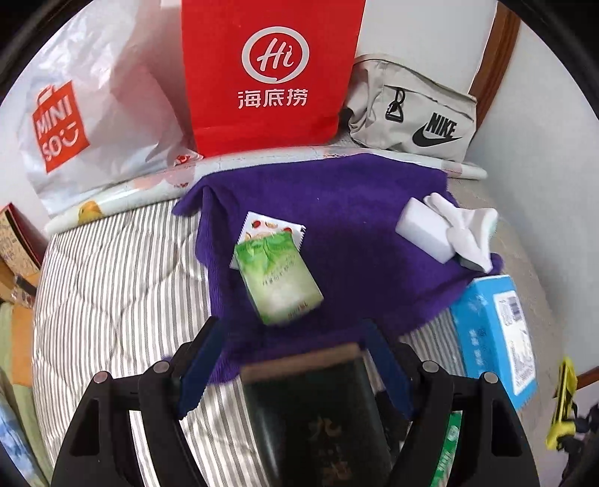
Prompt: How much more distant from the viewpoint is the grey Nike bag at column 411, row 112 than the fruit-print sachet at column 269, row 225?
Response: With the fruit-print sachet at column 269, row 225 set to zero depth, the grey Nike bag at column 411, row 112 sits at 53 mm.

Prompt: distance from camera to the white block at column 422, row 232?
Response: The distance between the camera and the white block at column 422, row 232 comes out to 242 mm.

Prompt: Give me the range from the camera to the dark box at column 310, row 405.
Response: The dark box at column 310, row 405 has a depth from the camera of 113 mm.

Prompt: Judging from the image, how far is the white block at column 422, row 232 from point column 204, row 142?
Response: Going straight from the white block at column 422, row 232 to point column 204, row 142 covers 319 mm.

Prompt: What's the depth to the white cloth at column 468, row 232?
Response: Measured from the camera, the white cloth at column 468, row 232 is 211 mm away.

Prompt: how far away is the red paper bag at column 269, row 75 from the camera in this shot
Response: Seen from the camera, the red paper bag at column 269, row 75 lies at a depth of 220 mm.

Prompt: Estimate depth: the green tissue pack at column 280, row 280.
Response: Looking through the camera, the green tissue pack at column 280, row 280 is about 185 mm away.

